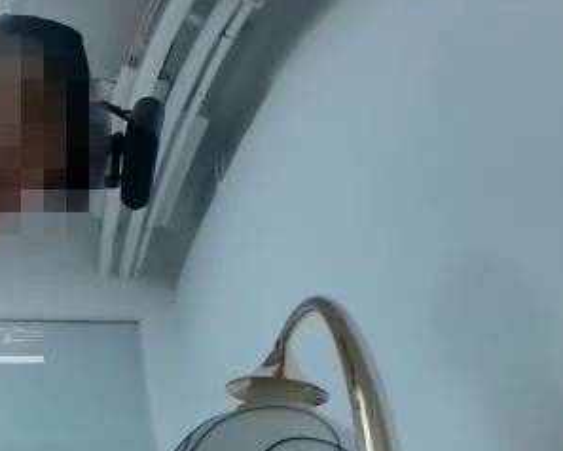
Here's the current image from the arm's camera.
The spot at pixel [107, 360] is it farther from camera than the spot at pixel [334, 137]? True or false?
true
Let me know the depth of the spot at pixel [347, 302].
Its depth is about 69.7 cm.
Measure how far the spot at pixel [336, 234] and the spot at pixel [145, 364] are from each other.
Best guess: 174.0 cm.
Where along the depth axis is the spot at pixel [145, 364], counting from the camera?
About 179.3 cm from the camera.
What's the distance to the spot at pixel [266, 262] from the camera position?
The depth is 109.2 cm.
Looking at this photo, what's the depth of the spot at pixel [336, 234]?
I'd estimate 79.6 cm.
